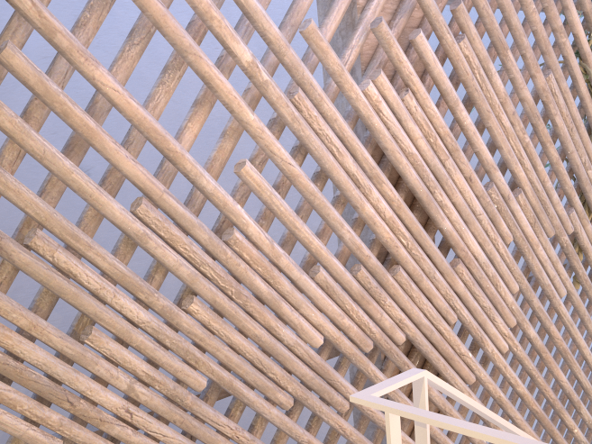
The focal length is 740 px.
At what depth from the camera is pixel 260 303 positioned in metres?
1.55

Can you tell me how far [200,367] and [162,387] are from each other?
0.09 meters

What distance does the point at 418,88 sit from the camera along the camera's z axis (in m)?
1.88

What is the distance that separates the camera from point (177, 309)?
55.4 inches

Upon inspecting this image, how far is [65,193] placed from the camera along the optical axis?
2955 millimetres

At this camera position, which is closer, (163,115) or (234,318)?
(234,318)

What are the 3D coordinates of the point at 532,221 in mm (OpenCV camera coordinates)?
(694, -2, 2261)

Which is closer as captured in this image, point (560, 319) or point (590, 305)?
point (560, 319)

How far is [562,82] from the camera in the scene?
7.65ft

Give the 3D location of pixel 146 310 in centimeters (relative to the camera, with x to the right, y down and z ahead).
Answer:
(-27, 16, 137)

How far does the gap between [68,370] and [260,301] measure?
0.49 m

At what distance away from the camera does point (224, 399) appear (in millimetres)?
3345

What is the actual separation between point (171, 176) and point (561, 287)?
4.73 feet

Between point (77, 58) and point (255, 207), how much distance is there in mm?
2163

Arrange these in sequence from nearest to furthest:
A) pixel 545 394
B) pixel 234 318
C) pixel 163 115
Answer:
pixel 234 318
pixel 545 394
pixel 163 115

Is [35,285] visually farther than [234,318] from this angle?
Yes

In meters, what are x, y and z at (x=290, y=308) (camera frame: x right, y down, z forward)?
(-0.01, 0.18, 1.60)

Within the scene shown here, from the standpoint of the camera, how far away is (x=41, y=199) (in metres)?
1.25

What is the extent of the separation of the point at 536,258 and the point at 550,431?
0.61 m

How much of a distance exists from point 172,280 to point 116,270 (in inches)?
74.7

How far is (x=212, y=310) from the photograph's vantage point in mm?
1465

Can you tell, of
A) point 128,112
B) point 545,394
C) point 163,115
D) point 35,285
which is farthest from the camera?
point 163,115

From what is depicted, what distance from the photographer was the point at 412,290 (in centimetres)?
188
